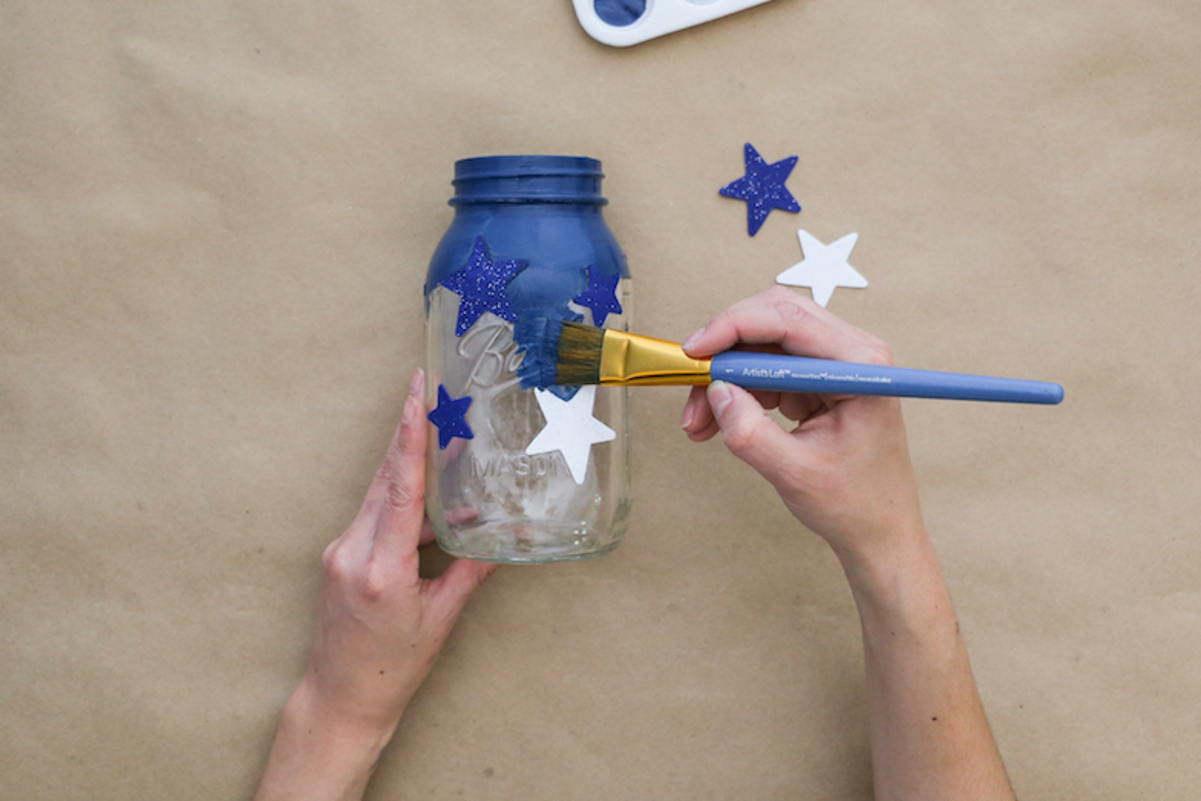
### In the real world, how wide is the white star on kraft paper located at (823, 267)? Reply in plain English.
Width-wise, the white star on kraft paper located at (823, 267) comes in at 3.8 cm.

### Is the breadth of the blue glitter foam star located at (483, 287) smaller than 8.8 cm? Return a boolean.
true

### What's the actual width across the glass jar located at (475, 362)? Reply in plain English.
The span of the glass jar located at (475, 362) from edge to edge is 8.5 cm.

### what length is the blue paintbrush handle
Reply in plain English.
Judging from the image, the blue paintbrush handle is about 12.8 cm long.

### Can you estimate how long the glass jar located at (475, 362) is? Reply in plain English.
The estimated length of the glass jar located at (475, 362) is 17.7 cm.

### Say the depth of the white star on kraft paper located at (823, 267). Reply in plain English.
From the lens, the white star on kraft paper located at (823, 267) is about 58.0 cm away.

